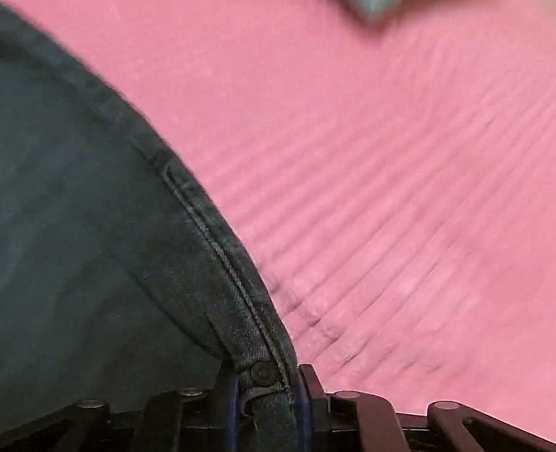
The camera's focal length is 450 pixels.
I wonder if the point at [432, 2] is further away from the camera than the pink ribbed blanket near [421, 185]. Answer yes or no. Yes
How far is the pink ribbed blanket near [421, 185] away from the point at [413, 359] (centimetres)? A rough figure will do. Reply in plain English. The straight-line distance between the pink ribbed blanket near [421, 185] and the point at [413, 359] is 17 centimeters.
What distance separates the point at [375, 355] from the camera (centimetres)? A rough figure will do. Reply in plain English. The point at [375, 355] has a depth from the camera of 30 centimeters.
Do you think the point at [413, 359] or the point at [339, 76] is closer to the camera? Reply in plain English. From the camera's viewpoint, the closer of the point at [413, 359] and the point at [339, 76] is the point at [413, 359].
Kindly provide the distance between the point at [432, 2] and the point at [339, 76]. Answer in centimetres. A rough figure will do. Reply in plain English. Measured in 3D, the distance from the point at [432, 2] to the point at [339, 76] is 32 centimeters.
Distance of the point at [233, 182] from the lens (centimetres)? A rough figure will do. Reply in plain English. The point at [233, 182] has a depth from the camera of 35 centimeters.
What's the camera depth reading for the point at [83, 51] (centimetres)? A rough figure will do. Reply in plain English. In camera coordinates, the point at [83, 51] has a depth of 40 centimeters.
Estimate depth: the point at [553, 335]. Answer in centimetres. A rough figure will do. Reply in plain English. The point at [553, 335] sits 35 centimeters from the camera.
